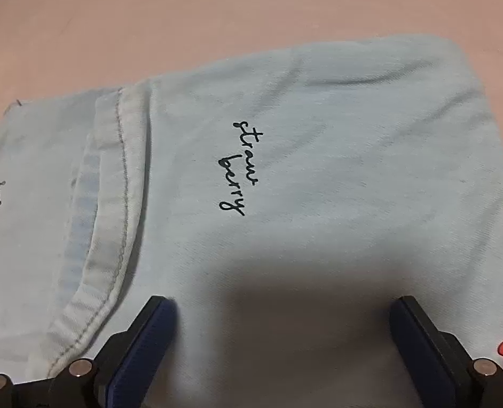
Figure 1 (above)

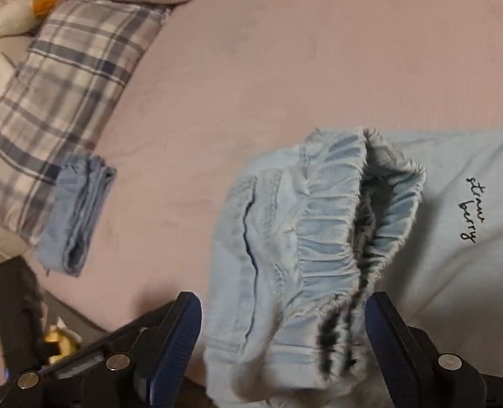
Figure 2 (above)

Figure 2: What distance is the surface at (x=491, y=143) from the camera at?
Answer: 17.7 centimetres
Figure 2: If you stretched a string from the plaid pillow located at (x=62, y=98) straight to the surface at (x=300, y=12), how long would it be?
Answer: 57.1 centimetres
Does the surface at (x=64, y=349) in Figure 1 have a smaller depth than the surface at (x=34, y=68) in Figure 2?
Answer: yes
